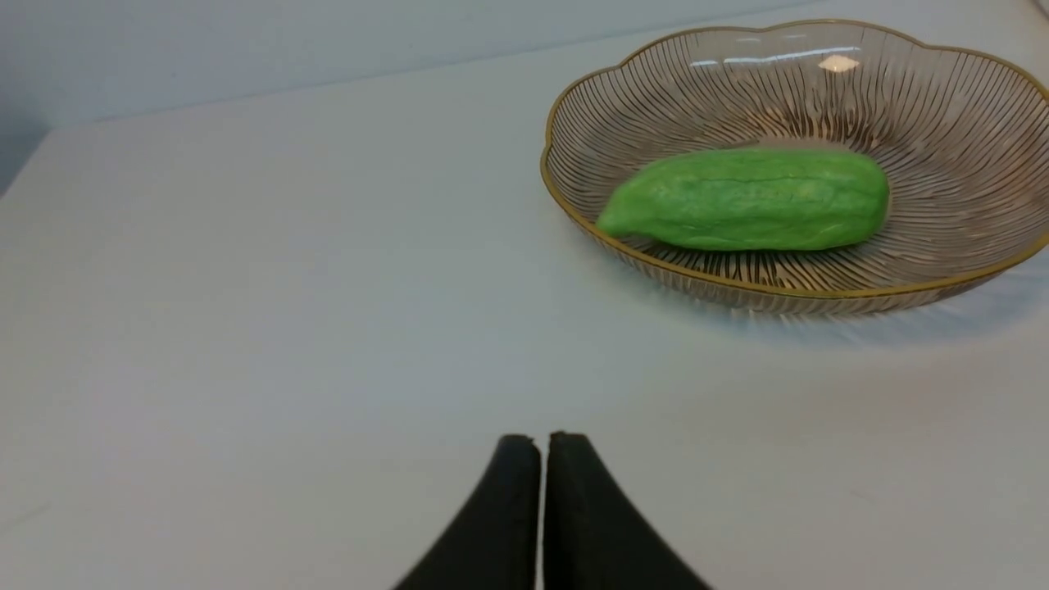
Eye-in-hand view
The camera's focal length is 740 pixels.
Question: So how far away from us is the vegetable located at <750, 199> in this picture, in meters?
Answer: Approximately 0.315 meters.

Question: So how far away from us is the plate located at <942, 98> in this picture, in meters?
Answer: Approximately 0.393 meters.

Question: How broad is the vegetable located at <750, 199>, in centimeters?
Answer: Looks like 4.7 centimeters.

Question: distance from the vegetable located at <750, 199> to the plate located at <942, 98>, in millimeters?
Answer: 160 millimeters

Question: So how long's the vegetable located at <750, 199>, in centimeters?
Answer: About 12.0 centimeters, I think.

